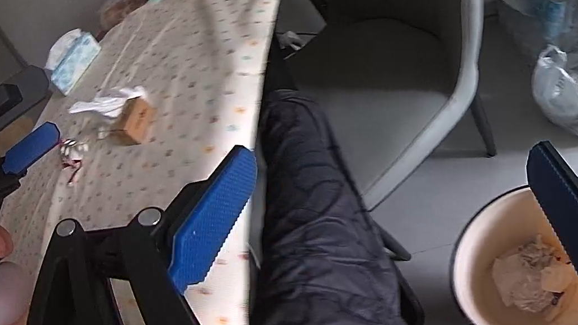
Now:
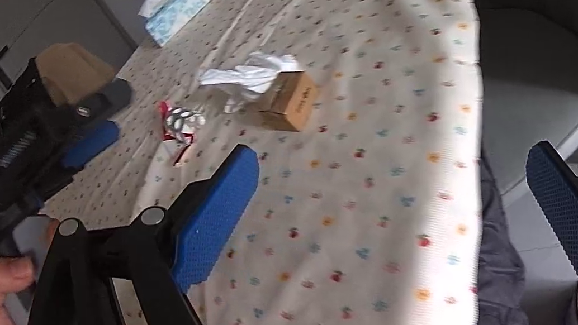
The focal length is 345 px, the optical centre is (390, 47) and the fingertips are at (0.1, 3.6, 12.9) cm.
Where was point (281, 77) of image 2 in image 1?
[127, 103]
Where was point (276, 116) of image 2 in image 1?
[121, 133]
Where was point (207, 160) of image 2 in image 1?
[88, 177]
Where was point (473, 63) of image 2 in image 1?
[256, 74]
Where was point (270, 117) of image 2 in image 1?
[119, 134]
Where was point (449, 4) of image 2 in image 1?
[250, 27]
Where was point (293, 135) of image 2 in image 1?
[136, 147]
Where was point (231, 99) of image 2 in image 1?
[101, 126]
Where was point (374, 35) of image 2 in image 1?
[195, 61]
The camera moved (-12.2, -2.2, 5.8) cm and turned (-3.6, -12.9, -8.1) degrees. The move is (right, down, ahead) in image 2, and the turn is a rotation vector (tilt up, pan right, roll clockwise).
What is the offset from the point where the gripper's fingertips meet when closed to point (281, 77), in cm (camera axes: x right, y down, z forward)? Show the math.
In image 1: (127, 103)
Lens distortion: too large to triangulate
Depth by eye ≈ 28.5 cm
Right of the camera ≈ -9.3 cm
Down from the camera ≈ 2.6 cm
Offset = (right, down, depth) - fingertips = (-9.3, 2.6, 28.5) - (0.1, 3.6, 12.9) = (-9.4, -1.0, 15.6) cm
Between the fingers? no
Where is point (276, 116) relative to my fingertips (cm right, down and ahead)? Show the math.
In image 1: (121, 133)
Lens distortion: too large to triangulate
Depth by eye ≈ 25.8 cm
Right of the camera ≈ -9.0 cm
Down from the camera ≈ 5.5 cm
Offset = (right, down, depth) - fingertips = (-9.0, 5.5, 25.8) - (0.1, 3.6, 12.9) = (-9.1, 1.9, 12.9) cm
Between the fingers? no
